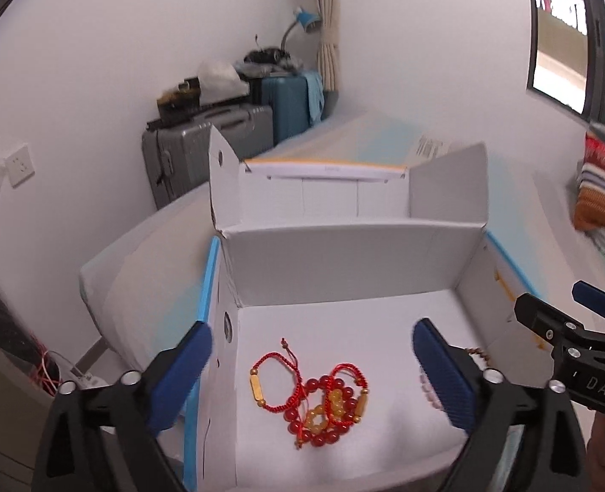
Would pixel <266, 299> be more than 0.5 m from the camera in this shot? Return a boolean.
false
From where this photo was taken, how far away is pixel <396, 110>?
The range from the camera to pixel <396, 110> is 1.135 m.
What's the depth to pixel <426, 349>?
The estimated depth of pixel <426, 349> from the camera is 0.092 m.
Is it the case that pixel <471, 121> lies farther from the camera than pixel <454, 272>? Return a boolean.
true
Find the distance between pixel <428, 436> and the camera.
Measured from the camera, pixel <428, 436> is 0.194 m away.
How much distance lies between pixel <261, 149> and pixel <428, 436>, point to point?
The vector from pixel <261, 149> to pixel <428, 436> has a length of 0.974 m.
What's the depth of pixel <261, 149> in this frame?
In this image, the depth of pixel <261, 149> is roughly 0.934 m.
